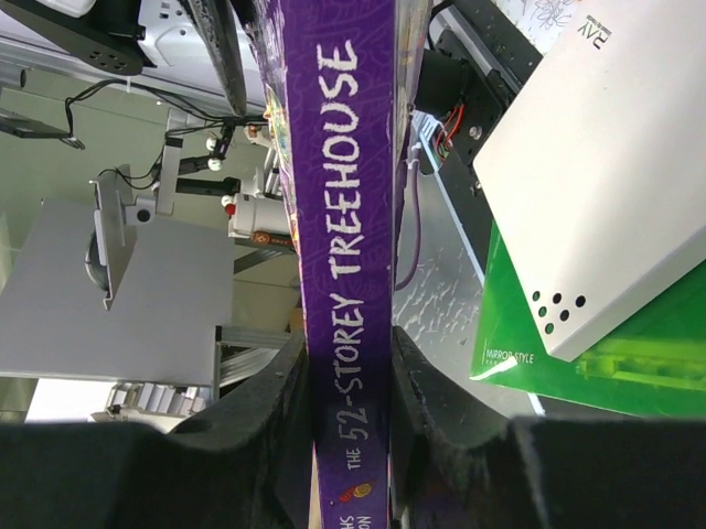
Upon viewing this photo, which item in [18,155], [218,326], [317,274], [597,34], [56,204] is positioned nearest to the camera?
[317,274]

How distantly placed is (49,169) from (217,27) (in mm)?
3639

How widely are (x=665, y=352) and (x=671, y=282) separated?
1.56 inches

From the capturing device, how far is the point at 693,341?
0.842ft

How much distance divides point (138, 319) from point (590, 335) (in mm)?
2301

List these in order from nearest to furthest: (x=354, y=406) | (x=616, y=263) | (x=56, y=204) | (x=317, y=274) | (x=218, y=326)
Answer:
(x=354, y=406) → (x=317, y=274) → (x=616, y=263) → (x=218, y=326) → (x=56, y=204)

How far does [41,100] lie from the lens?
867 mm

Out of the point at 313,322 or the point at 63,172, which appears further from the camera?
the point at 63,172

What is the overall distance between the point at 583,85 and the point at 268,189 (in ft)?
3.948

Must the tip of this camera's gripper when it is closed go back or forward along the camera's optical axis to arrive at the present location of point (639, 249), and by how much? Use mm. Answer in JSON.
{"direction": "forward", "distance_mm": 125}

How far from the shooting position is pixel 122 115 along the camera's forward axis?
314.3cm

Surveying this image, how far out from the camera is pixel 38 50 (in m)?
0.721

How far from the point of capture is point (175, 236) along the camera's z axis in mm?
2744

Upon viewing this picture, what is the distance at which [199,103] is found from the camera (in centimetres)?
80.5

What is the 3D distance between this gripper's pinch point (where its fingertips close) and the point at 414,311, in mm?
423

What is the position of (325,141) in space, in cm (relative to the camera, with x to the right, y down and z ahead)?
(-0.5, -2.3, 9.0)

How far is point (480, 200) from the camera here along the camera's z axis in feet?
1.547

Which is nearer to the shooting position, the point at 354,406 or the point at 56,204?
the point at 354,406

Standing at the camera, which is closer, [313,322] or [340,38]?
[340,38]

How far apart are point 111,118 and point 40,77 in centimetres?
263.3

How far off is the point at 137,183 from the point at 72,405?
5.253ft

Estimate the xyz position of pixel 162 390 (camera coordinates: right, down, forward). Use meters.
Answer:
(-0.834, 0.553, 2.076)

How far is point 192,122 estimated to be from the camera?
0.832 m

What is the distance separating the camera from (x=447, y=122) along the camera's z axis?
546mm

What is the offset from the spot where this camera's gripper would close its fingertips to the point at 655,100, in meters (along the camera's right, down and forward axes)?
(0.187, -0.121, 0.143)

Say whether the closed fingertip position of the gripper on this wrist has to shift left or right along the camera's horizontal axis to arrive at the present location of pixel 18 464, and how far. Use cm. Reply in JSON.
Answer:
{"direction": "left", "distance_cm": 2.3}

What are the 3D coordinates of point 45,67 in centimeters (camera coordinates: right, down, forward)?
(-47.2, -30.2, 73.0)
